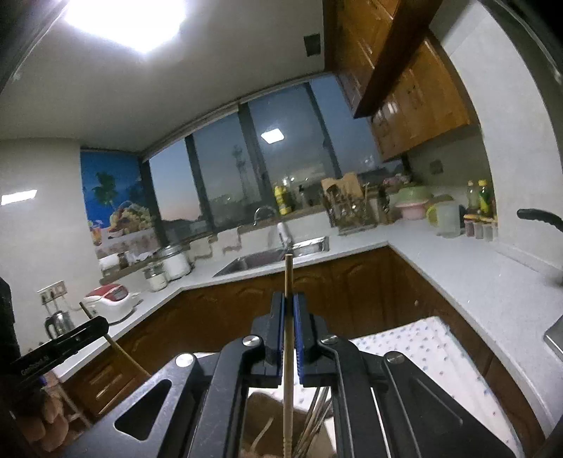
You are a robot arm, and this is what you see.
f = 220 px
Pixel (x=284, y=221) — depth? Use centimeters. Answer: 176.0 cm
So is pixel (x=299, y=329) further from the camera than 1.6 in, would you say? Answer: Yes
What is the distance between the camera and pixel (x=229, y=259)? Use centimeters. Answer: 189.9 cm
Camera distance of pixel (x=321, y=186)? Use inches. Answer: 71.5 in
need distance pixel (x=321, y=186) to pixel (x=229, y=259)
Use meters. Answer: 1.031 m
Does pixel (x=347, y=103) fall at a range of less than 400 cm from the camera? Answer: Yes
